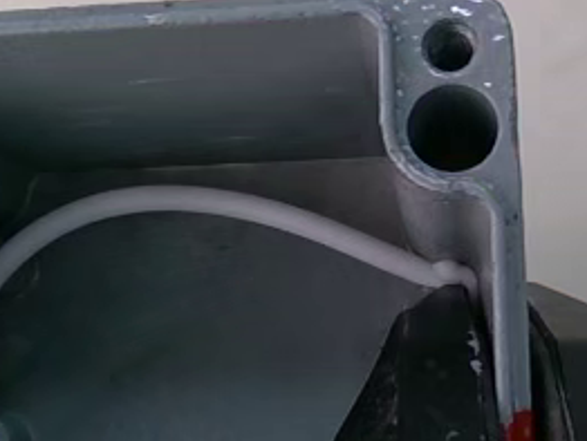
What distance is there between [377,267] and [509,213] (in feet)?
0.100

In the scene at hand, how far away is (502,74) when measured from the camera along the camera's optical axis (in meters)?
0.075

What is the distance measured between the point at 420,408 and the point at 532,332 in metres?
0.016

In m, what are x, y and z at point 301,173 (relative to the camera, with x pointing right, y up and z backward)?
(0.001, 0.006, -0.111)

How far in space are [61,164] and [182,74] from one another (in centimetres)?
3.4

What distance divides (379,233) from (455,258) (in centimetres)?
1.8

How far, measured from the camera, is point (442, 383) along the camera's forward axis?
0.070m

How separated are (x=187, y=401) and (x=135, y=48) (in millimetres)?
44

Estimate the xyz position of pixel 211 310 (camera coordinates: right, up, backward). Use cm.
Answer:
(-0.9, -1.1, -10.6)

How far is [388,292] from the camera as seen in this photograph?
0.103 meters

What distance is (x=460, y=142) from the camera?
0.080 m

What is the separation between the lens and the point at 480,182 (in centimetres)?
7.3

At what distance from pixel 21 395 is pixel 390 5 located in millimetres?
66

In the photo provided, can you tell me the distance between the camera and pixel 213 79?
0.289 feet

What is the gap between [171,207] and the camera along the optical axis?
10.6cm

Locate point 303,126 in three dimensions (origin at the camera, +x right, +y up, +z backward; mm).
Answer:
(1, 11, -101)

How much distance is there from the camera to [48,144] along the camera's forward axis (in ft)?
0.353

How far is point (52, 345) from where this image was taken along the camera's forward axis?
110 millimetres
